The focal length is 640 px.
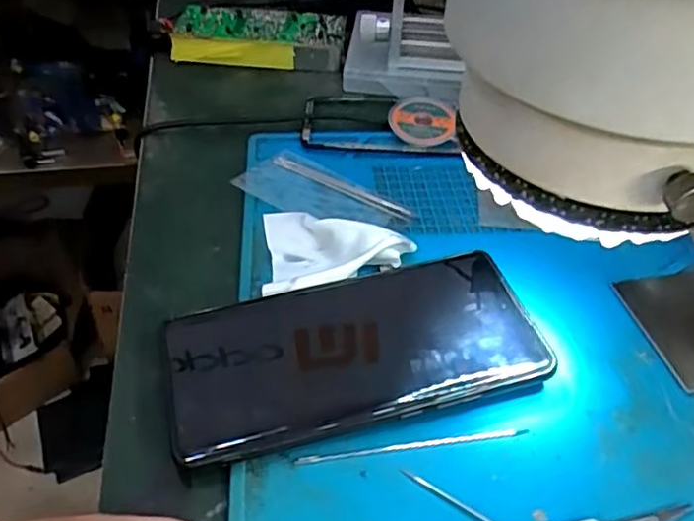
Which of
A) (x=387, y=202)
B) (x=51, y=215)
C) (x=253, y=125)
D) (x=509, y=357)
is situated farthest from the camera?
(x=51, y=215)

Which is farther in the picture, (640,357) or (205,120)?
(205,120)

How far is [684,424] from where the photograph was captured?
28.8cm

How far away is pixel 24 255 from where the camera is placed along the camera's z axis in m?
1.441

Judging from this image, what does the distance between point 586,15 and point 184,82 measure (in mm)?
391

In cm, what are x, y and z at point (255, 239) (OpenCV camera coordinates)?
(-5.2, -1.2, 35.2)

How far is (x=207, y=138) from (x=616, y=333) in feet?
0.899

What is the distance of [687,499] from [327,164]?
254 millimetres

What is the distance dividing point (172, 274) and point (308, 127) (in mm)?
151

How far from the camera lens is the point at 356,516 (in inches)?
9.86

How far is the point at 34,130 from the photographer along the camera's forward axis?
80.6cm

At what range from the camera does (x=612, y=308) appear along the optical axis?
33.5 cm

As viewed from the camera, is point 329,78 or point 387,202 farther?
point 329,78

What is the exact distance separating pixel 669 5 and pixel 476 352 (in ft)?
0.611

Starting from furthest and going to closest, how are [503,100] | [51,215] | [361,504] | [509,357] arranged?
[51,215], [509,357], [361,504], [503,100]

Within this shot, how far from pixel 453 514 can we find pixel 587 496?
0.176ft

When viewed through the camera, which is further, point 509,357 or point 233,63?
point 233,63

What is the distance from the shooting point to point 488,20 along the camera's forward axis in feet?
0.531

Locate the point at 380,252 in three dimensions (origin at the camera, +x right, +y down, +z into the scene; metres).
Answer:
(0.017, -0.005, 0.327)

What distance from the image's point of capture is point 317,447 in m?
0.265

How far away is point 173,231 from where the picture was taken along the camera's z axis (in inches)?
14.52

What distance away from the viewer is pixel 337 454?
267mm

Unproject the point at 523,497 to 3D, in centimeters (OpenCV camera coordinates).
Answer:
(6.8, 9.2, 25.9)
